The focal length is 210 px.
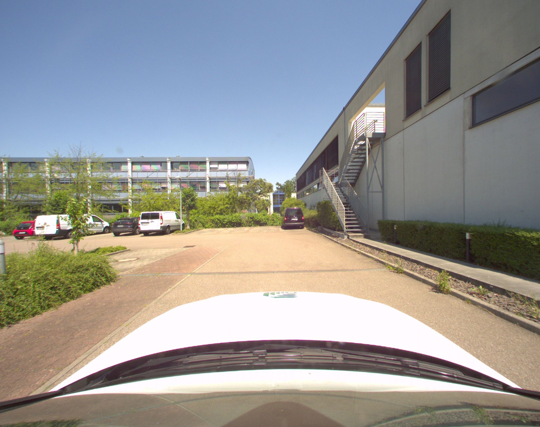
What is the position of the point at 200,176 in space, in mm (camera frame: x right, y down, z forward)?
(-10777, -5727, 33186)

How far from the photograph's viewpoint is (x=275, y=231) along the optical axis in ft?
52.7

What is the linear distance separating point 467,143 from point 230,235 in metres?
13.1

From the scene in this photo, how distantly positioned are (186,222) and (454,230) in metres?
18.2

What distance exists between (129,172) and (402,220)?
3691cm

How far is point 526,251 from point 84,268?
8830mm

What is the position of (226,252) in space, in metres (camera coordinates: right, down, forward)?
(-1.77, 1.57, 8.63)

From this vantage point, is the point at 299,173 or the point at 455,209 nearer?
the point at 455,209

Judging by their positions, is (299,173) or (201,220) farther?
(299,173)

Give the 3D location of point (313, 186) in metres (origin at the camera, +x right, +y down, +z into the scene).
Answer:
(6.09, -3.77, 29.02)

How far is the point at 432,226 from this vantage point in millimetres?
6019

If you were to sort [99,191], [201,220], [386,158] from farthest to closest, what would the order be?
[99,191]
[201,220]
[386,158]

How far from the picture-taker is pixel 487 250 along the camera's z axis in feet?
14.7

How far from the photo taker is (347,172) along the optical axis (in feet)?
44.6

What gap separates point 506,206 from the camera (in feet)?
16.8

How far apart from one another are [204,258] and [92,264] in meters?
3.26

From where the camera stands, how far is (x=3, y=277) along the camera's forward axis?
3553mm

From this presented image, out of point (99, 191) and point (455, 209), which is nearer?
point (455, 209)

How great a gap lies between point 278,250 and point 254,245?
6.93 ft

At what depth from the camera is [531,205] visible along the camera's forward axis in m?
4.61

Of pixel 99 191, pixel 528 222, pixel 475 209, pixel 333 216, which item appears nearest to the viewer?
pixel 528 222

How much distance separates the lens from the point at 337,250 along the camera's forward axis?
8.23m

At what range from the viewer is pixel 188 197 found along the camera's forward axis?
1865cm
